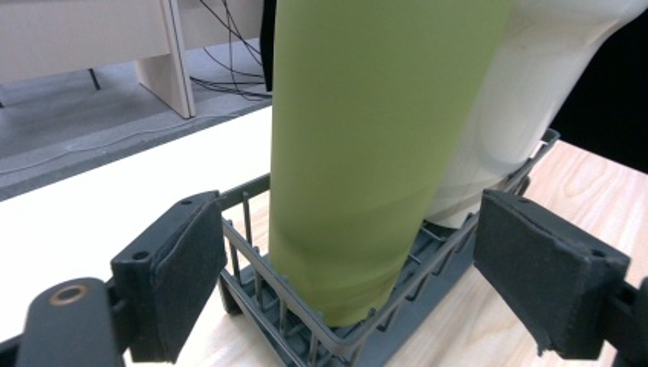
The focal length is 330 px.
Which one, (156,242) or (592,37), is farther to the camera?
(592,37)

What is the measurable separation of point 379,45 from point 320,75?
0.060ft

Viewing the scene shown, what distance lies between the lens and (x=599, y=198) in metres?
0.36

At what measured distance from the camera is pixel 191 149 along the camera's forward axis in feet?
1.20

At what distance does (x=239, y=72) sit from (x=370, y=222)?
2.17m

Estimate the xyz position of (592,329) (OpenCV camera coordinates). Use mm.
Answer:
(53, 29, 66)

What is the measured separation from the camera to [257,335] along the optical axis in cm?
21.2

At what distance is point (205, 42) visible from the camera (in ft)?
5.36

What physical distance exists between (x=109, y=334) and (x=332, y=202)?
7.4 centimetres

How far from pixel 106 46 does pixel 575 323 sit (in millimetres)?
1642

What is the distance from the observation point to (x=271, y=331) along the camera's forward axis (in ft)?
0.51

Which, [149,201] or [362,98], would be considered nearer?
[362,98]

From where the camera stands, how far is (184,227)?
0.251ft

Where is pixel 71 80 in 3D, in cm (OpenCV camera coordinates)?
(-145.5, -59.5, 189.1)

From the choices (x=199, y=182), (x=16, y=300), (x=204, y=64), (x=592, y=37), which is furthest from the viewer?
(x=204, y=64)

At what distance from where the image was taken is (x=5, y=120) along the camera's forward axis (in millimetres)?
1539

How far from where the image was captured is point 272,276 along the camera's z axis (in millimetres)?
130

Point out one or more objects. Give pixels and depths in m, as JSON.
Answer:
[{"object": "green bottle", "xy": [375, 153], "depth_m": 0.100}]
